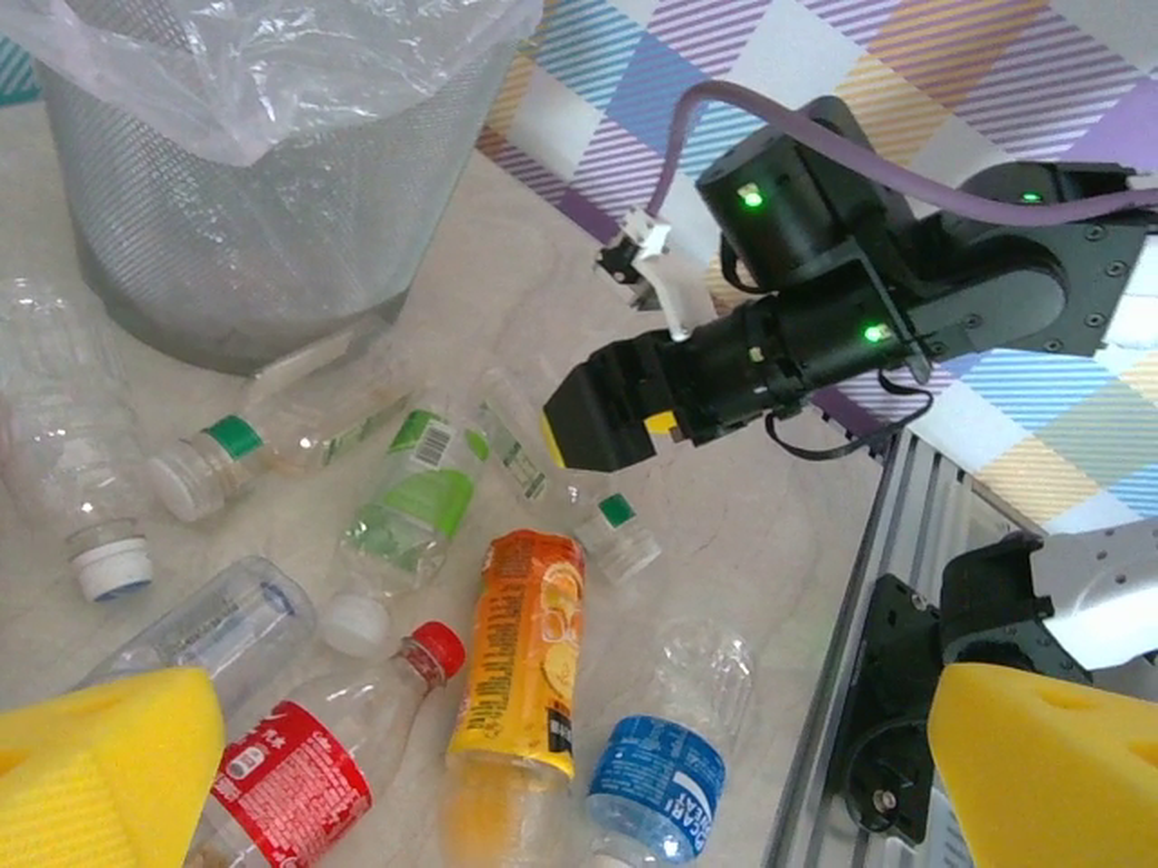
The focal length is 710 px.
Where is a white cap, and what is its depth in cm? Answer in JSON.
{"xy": [114, 568], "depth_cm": 33.1}
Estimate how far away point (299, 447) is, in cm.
39.8
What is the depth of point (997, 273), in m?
0.275
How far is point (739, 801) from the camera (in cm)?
42.0
